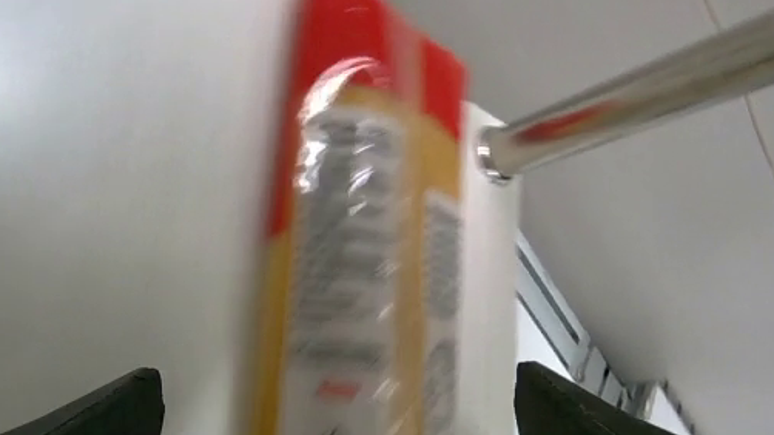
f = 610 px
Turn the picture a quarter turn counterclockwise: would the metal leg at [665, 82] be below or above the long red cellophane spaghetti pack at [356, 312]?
above
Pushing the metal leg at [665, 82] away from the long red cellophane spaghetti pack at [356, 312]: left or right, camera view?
right
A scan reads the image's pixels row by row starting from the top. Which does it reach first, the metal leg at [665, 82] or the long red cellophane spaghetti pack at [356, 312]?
the metal leg
